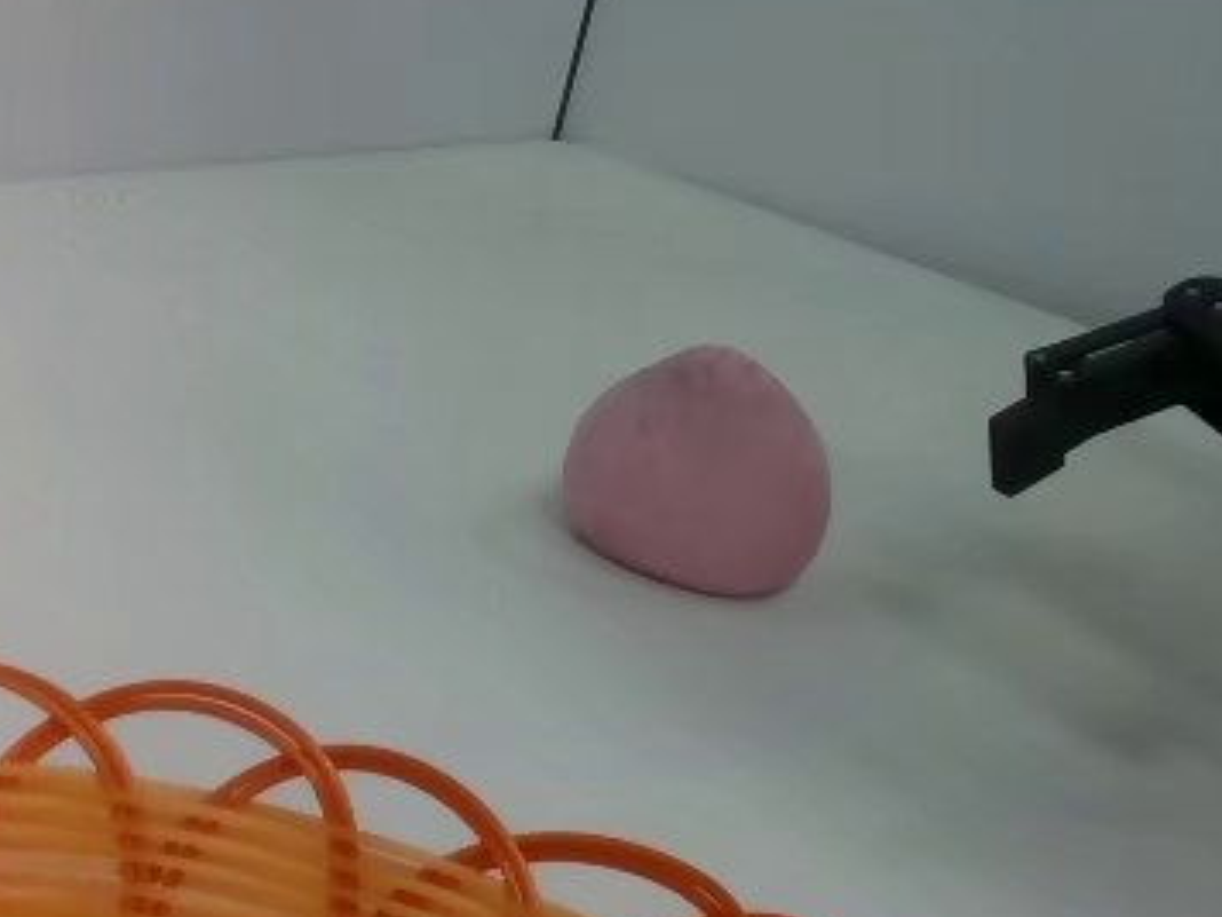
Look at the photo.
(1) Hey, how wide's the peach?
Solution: Approx. 63 mm
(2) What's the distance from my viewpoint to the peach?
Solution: Approx. 482 mm
